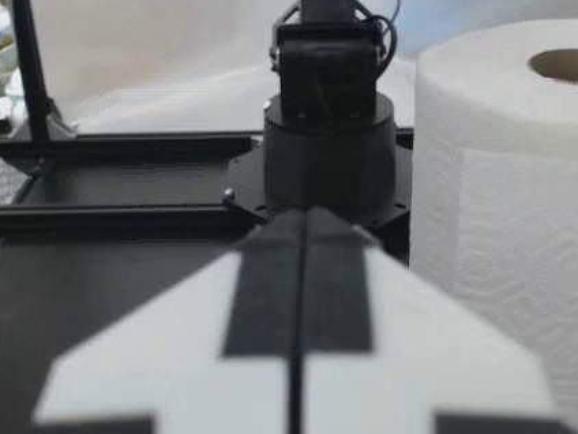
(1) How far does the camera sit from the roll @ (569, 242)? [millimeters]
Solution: 336
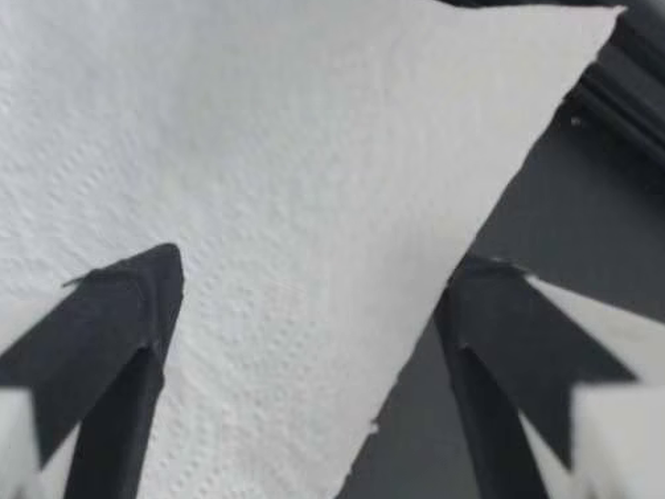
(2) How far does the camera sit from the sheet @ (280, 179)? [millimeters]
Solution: 213
